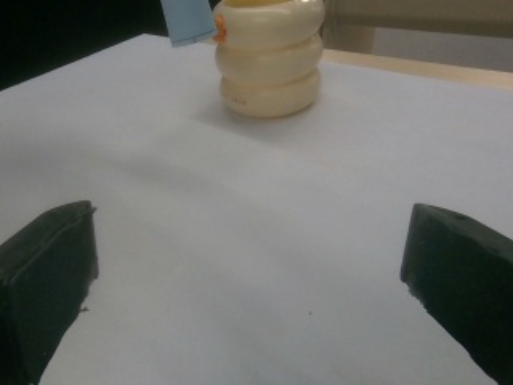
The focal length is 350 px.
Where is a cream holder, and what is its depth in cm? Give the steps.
Position in the image: (270, 50)
Edges: (215, 58), (319, 58)
Size in pixels = 319 - 215 = 104 px
Actual size ≈ 9.6 cm
Distance from the camera = focal length * actual size / size in pixels = 350 * 9.6 / 104 = 32.3 cm
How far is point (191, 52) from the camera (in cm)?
53.0
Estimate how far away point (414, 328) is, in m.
0.167
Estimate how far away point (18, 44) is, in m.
0.565
